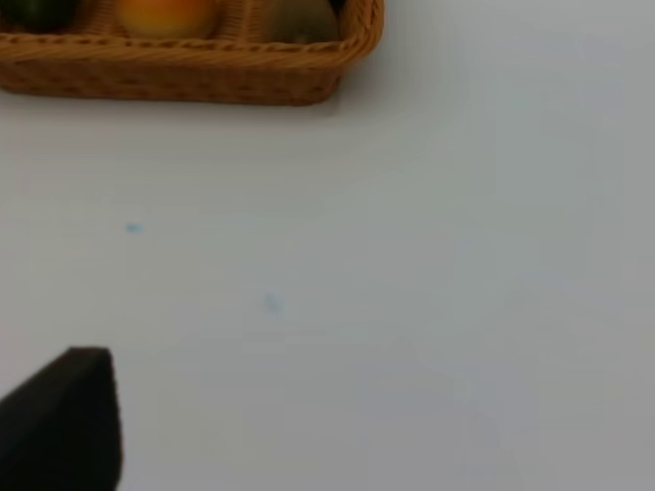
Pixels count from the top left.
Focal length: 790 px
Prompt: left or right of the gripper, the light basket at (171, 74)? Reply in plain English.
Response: In the photo, the light basket at (171, 74) is found to the left of the gripper.

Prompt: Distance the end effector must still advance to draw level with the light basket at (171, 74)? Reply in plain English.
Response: The along-axis distance from the fingertips to the light basket at (171, 74) works out to 36.1cm.

